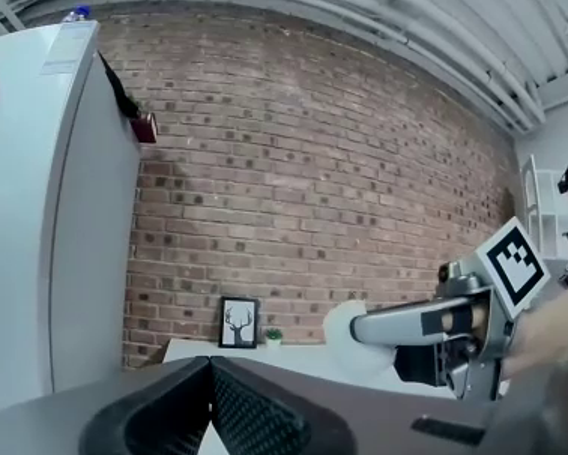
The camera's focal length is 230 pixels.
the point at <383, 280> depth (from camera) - 116.7 cm.
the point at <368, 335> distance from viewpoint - 19.3 cm.
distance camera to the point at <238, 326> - 83.9 cm.
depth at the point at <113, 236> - 52.3 cm.
